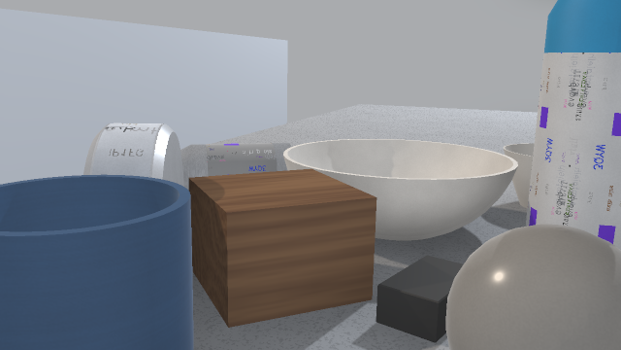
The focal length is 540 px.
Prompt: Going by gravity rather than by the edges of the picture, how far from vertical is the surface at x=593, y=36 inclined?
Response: 0 degrees

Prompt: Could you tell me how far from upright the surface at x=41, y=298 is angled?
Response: 0 degrees

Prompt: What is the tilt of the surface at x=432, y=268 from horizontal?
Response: 0 degrees

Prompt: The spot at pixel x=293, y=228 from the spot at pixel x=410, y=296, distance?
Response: 6.0 cm

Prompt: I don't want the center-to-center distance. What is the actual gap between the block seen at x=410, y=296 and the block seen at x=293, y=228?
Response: 1.4 cm

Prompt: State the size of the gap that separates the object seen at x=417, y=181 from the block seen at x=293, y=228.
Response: 0.5 cm

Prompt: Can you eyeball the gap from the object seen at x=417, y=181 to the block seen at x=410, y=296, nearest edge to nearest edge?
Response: 4.3 cm

